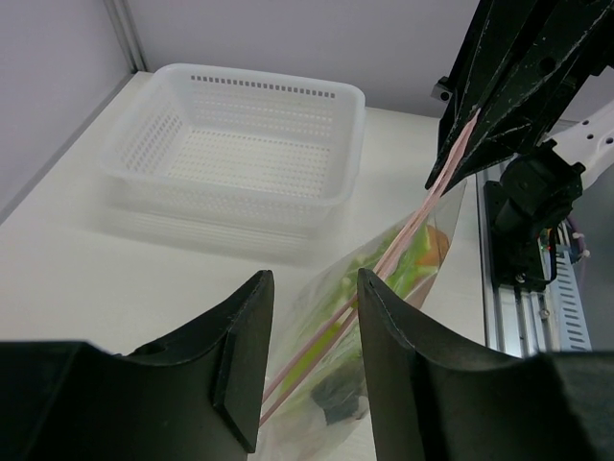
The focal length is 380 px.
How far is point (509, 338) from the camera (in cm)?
47.4
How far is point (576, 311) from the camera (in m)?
0.50
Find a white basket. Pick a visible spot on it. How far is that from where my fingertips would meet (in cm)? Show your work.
Where the fingertips would meet: pixel (314, 279), depth ~ 14.9 cm
White basket: pixel (235, 146), depth ~ 66.9 cm
Forward = object depth - fingertip depth = 66.9 - 14.9 = 52.0 cm
Right of the fingertips ~ -13.7 cm
Down from the fingertips ~ -17.0 cm
Total distance = sqrt(forward**2 + right**2 + down**2) = sqrt(52.0**2 + (-13.7)**2 + (-17.0)**2) = 56.4 cm
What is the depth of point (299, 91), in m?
0.63
